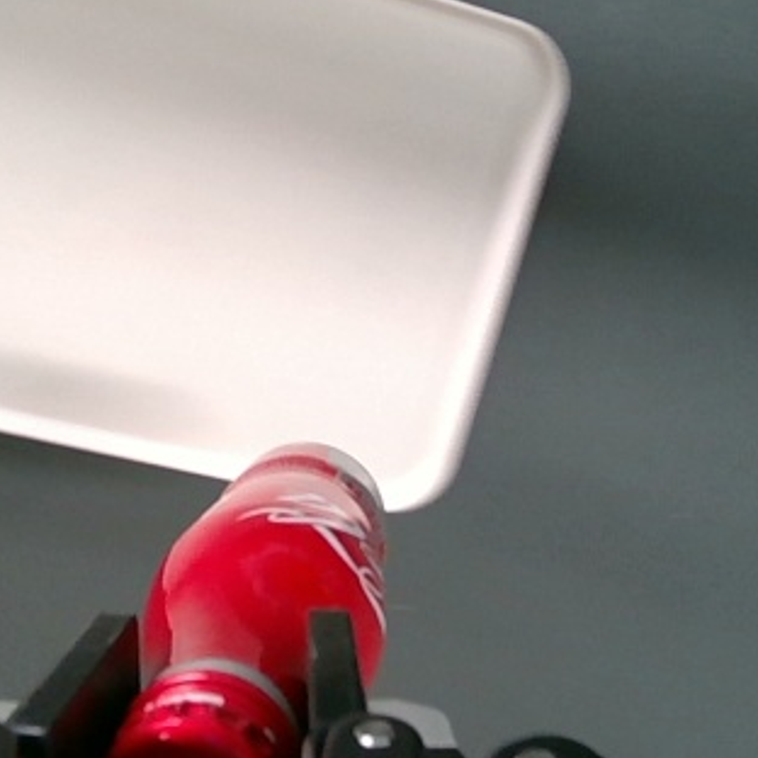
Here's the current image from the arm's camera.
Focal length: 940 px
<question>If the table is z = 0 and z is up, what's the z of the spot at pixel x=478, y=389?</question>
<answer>Its height is 0.000 metres.</answer>
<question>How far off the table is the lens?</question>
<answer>It's 0.482 metres up.</answer>
